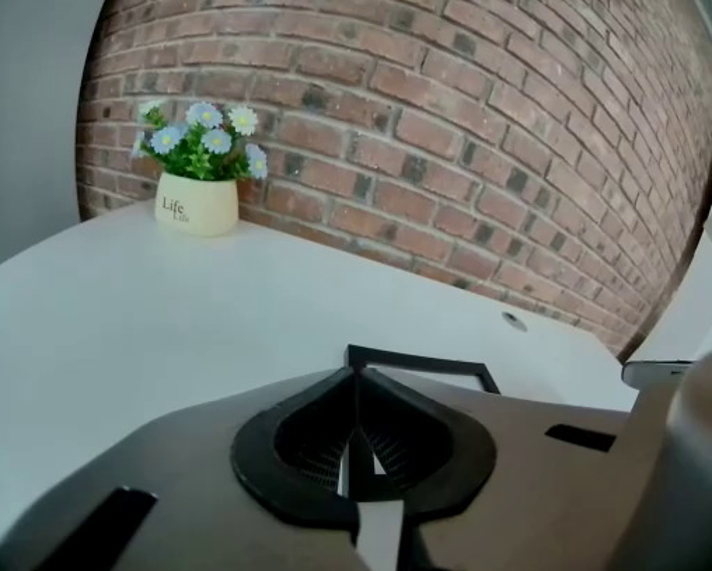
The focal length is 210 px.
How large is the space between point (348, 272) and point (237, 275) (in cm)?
15.1

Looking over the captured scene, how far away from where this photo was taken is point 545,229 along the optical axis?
347mm

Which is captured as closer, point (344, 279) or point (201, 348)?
point (201, 348)

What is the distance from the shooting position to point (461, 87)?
0.232 meters

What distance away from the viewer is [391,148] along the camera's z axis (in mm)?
292

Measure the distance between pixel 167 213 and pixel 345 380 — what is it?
0.307m

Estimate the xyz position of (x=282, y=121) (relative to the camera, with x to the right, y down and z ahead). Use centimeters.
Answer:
(-11.7, -26.0, 27.0)

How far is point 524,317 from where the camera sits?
0.389m

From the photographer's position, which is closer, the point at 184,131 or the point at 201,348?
the point at 201,348

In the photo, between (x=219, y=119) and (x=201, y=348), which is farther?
(x=219, y=119)

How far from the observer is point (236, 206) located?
0.945 feet

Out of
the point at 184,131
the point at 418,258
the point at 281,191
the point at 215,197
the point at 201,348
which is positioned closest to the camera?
the point at 201,348

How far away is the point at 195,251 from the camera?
8.77 inches

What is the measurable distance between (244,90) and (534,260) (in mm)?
648

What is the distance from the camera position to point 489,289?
42.5 centimetres

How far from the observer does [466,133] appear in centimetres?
27.2

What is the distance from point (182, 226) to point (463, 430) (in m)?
0.339

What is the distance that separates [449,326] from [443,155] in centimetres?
26.7

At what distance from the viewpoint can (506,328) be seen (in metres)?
0.323

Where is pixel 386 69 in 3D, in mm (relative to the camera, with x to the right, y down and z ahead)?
(48, -322, 225)

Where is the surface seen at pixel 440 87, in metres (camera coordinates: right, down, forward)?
(0.134, -0.301, 0.235)

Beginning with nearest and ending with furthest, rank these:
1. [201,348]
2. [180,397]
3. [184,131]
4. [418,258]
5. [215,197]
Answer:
[180,397] < [201,348] < [184,131] < [215,197] < [418,258]

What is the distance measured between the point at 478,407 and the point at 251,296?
0.206 meters
